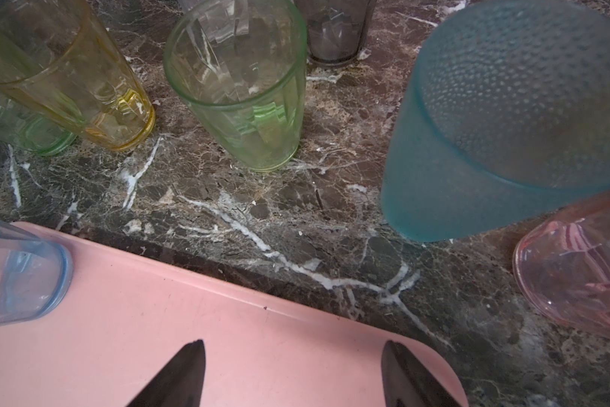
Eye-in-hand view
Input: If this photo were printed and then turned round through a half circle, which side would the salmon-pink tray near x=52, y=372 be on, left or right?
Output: Right.
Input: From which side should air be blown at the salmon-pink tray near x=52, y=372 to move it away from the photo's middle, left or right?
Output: Right.
